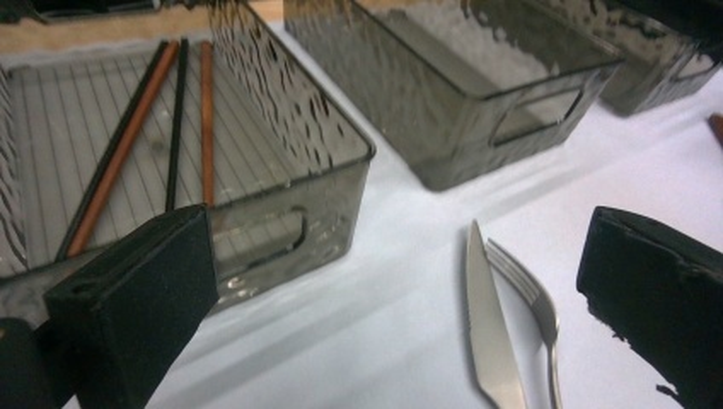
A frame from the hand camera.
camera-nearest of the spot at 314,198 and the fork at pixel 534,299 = The spot at 314,198.
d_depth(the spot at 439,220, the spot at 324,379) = 71 millimetres.
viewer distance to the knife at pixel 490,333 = 189 millimetres.
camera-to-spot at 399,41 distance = 226 millimetres.
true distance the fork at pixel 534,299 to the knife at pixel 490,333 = 34 millimetres.
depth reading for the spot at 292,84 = 210 millimetres.
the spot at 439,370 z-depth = 178 millimetres.
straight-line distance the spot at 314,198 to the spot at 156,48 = 260 millimetres.
